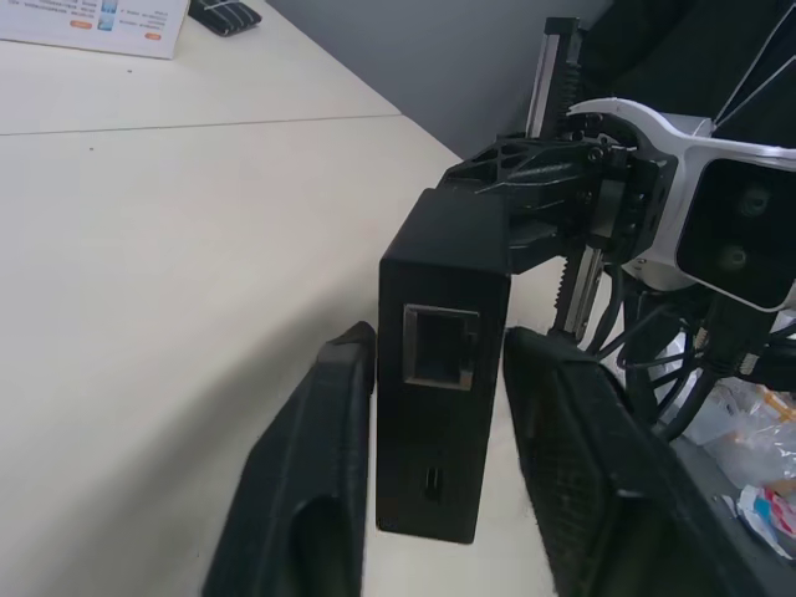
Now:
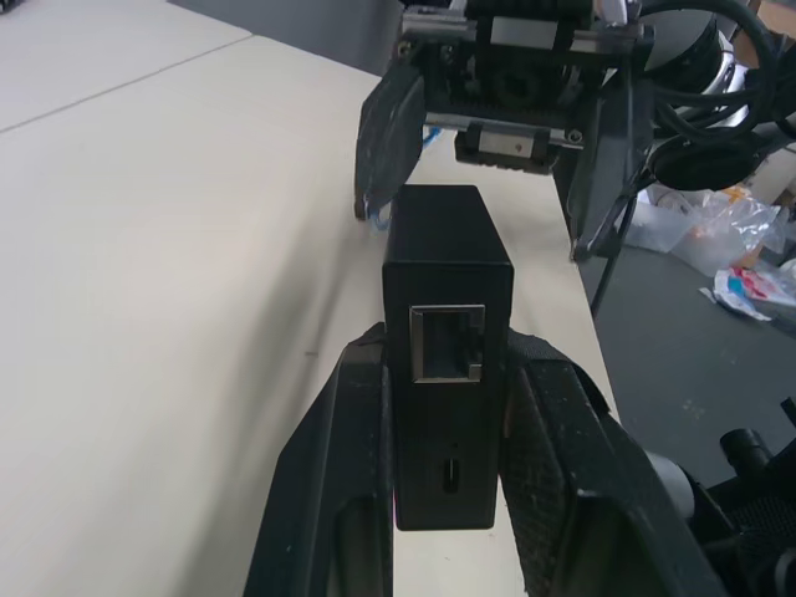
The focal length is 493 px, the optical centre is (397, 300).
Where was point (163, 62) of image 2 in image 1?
[329, 112]
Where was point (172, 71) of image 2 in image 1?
[334, 122]
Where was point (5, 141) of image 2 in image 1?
[198, 132]
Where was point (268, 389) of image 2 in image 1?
hidden
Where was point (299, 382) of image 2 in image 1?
hidden
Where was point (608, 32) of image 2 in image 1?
moved
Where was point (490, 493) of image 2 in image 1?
on the gripper
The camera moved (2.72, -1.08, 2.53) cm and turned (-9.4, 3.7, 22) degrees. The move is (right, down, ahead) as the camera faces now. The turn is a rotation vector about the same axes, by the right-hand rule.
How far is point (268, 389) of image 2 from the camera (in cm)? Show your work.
In image 1: hidden, so can't triangulate
Depth ≈ 21.1 cm
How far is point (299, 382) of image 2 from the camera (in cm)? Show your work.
In image 1: hidden, so can't triangulate
Depth ≈ 21.9 cm
